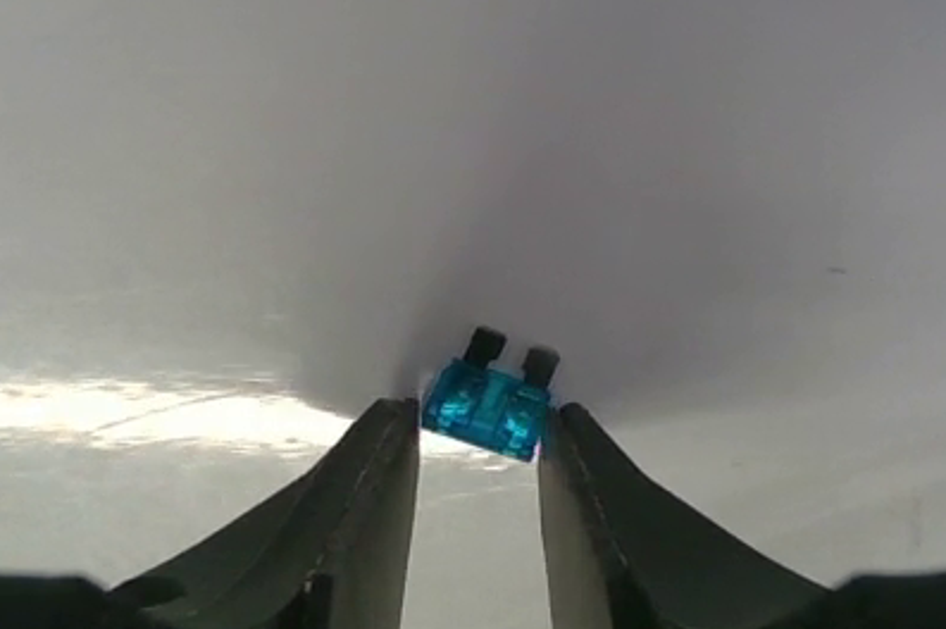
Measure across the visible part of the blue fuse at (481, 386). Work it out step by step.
Physical span ≈ 1.7 cm
Endpoints: (440, 373), (546, 409)
Span in the image = √((546 − 440)² + (409 − 373)²) = 112 px
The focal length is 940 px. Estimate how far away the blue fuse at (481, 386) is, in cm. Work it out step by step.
Distance from the camera = focal length × physical span / span in the image = 940 × 1.7 / 112 = 14.3 cm
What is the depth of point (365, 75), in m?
0.12
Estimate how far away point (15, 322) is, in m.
0.14
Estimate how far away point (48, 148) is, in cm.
12.5
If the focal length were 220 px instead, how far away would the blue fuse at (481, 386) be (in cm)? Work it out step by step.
Distance from the camera = focal length × physical span / span in the image = 220 × 1.7 / 112 = 3.3 cm
